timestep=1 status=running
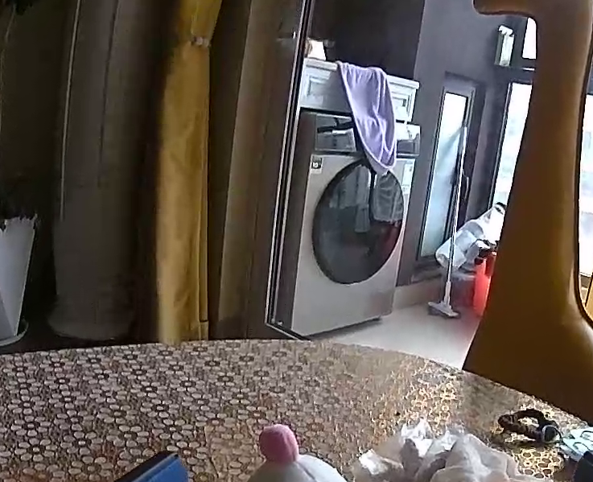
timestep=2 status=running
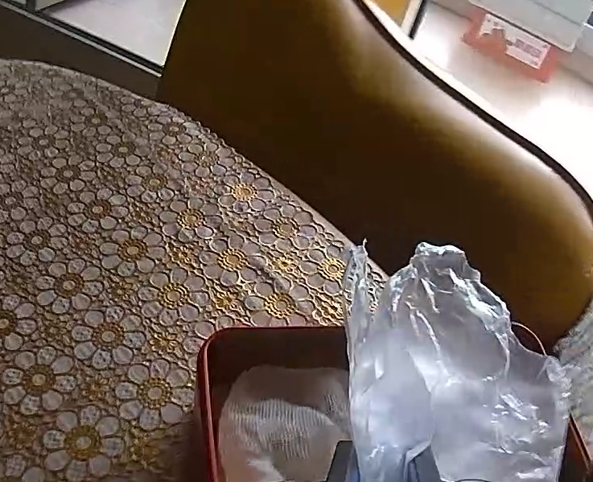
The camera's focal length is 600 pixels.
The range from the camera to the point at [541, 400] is 0.15 meters.
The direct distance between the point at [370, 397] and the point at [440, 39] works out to 2.04 meters.
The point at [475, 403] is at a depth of 0.15 meters.
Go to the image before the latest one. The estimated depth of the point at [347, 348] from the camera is 0.83 meters.
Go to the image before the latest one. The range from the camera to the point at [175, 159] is 1.71 meters.
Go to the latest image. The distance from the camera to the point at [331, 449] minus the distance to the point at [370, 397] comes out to 0.10 meters.
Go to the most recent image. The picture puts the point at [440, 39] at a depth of 1.99 meters.
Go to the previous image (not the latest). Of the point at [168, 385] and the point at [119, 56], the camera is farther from the point at [119, 56].
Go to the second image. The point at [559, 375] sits 0.16 meters from the camera.
